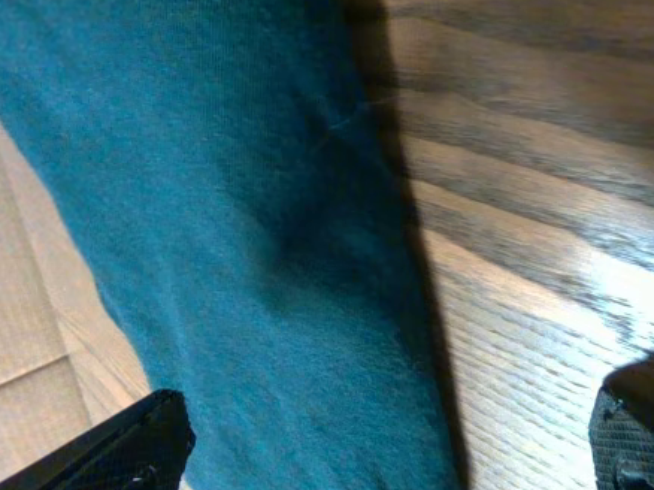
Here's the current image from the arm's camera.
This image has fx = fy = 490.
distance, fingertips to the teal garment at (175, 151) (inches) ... 2.8
